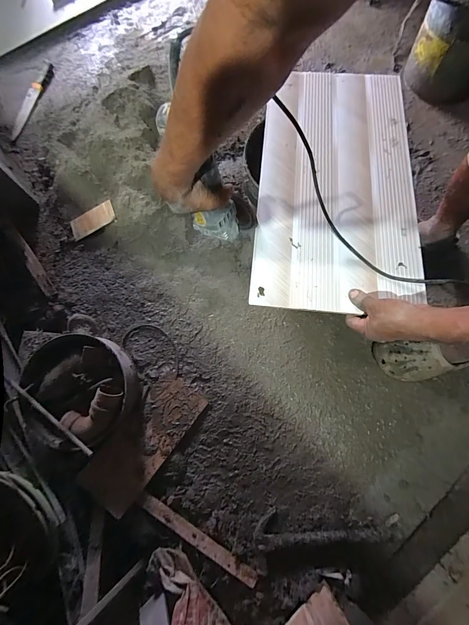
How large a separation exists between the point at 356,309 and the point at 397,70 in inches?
50.23

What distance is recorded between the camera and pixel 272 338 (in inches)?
34.12

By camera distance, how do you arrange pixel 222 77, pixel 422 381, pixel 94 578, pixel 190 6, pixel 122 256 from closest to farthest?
pixel 222 77 → pixel 94 578 → pixel 422 381 → pixel 122 256 → pixel 190 6

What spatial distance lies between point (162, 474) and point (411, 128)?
4.653 ft

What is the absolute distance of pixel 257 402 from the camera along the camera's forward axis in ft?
2.69

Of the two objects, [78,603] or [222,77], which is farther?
[78,603]

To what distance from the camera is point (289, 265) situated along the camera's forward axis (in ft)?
1.78

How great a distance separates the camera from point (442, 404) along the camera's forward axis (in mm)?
806

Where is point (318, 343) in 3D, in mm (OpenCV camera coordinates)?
(240, 88, 858)

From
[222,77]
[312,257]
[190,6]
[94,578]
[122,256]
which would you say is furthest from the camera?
[190,6]

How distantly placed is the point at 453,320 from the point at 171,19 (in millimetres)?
1733

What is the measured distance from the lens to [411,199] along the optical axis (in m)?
0.58

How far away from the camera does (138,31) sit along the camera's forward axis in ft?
4.34

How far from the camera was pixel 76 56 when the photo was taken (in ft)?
4.24

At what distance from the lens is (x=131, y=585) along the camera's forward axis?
695 millimetres

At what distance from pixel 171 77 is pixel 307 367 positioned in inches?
28.01

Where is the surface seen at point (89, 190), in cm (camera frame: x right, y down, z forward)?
(-47.8, -40.2, 99.8)

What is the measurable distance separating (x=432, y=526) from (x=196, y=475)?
598mm

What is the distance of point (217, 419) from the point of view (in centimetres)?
81.1

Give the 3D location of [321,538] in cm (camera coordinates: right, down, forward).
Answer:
(20.6, 53.6, 71.6)

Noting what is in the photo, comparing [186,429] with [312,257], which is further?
[186,429]

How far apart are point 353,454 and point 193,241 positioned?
0.74 metres

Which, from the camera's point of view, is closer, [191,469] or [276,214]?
[276,214]
